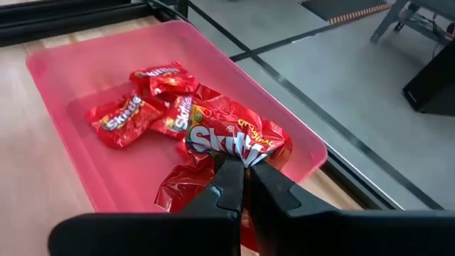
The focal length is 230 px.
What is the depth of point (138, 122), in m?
0.25
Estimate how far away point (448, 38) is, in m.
2.12
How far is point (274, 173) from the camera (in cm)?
8.2
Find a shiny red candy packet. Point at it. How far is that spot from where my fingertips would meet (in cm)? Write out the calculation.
Where the fingertips would meet: pixel (248, 165), depth ≈ 10.9 cm
Shiny red candy packet: pixel (121, 120), depth ≈ 25.9 cm
Forward = object depth - fingertip depth = 25.9 - 10.9 = 15.0 cm
Right of the fingertips ≈ -12.8 cm
Down from the fingertips ≈ -2.5 cm
Total distance = √(forward² + right² + down²) = √(15.0² + (-12.8)² + (-2.5)²) = 19.9 cm
